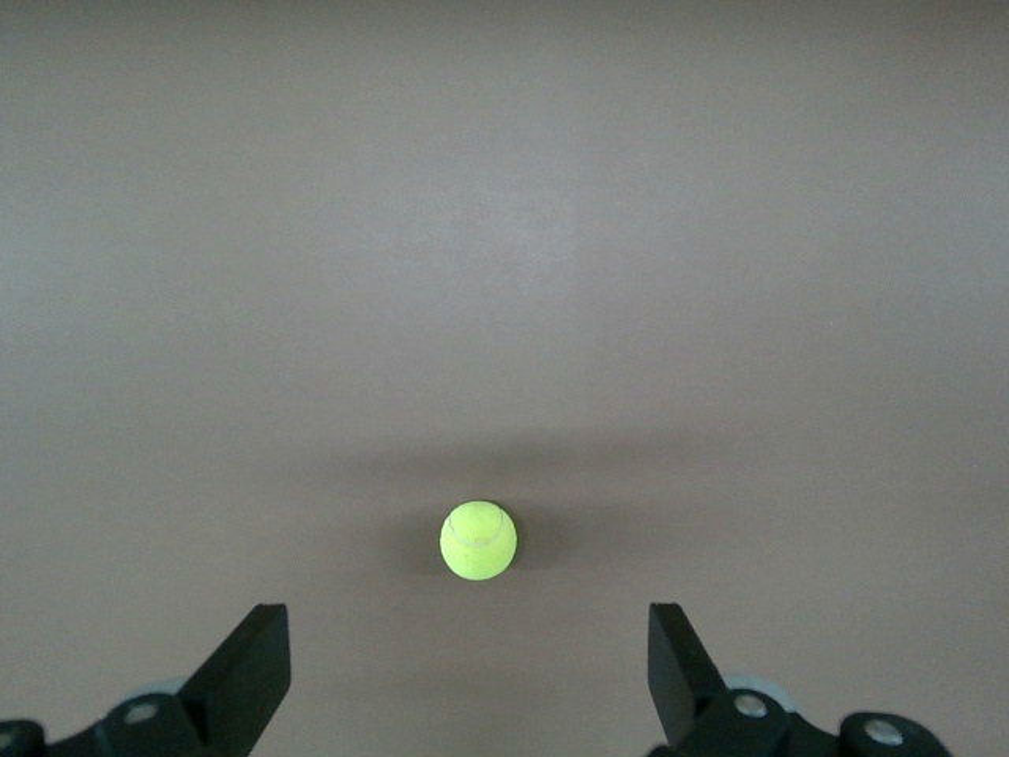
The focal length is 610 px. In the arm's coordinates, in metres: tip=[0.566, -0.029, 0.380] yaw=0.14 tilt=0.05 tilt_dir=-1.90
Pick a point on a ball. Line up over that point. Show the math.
Ball: pixel (478, 543)
Going straight down, the gripper lands at: (507, 399)
Offset right in the image ≈ -0.024 m
Offset up in the image ≈ -0.108 m
Image right, in the arm's axes = (cos(yaw), sin(yaw)) = (cos(0.14), sin(0.14)) = (0.990, 0.140)
Image up, in the arm's axes = (-sin(yaw), cos(yaw)) = (-0.140, 0.990)
Move = offset right × image right + offset up × image up = -0.024 × (0.990, 0.140) + (-0.108) × (-0.140, 0.990) = (-0.009, -0.110) m
New position = tip + move = (0.566, -0.029) + (-0.009, -0.110) = (0.557, -0.139) m
Distance to move = √((-0.009)² + (-0.110)²) = 0.110 m
Lined up before moving (within 0.02 m)? 0.110 ≥ 0.02, so no
